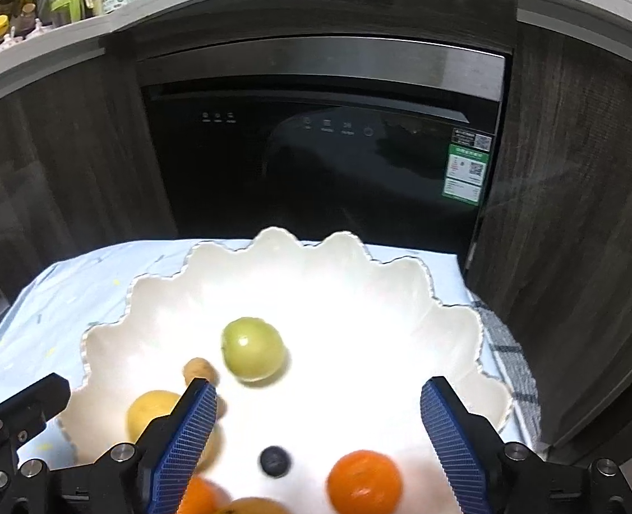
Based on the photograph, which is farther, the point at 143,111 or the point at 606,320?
the point at 143,111

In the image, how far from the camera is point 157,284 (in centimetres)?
26.2

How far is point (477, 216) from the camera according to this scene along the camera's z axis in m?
0.373

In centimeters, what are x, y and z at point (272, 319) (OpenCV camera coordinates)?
(-3.7, 5.2, 28.5)

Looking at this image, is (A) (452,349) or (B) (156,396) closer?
(B) (156,396)

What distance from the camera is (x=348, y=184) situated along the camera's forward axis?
1.468 feet

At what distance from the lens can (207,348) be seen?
27.0cm

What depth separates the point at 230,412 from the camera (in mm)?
229

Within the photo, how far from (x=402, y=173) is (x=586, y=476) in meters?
0.376

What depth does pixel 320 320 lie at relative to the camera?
0.921 ft

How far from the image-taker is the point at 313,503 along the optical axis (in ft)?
0.573

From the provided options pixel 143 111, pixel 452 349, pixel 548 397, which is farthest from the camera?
pixel 143 111

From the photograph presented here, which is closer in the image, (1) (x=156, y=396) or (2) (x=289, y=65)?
(1) (x=156, y=396)

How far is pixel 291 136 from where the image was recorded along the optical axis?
1.463 feet

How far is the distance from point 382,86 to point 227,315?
287 mm

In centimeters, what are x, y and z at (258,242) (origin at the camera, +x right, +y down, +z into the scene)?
(-4.9, -1.2, 29.3)

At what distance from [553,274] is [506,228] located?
0.088m

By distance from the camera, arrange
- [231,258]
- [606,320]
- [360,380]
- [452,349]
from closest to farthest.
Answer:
[452,349]
[360,380]
[231,258]
[606,320]

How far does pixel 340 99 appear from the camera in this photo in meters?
0.380

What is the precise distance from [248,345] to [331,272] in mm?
94

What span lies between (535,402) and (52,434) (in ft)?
1.356

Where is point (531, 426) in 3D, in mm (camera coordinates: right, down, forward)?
(169, 127, 206)

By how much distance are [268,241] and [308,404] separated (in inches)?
5.44
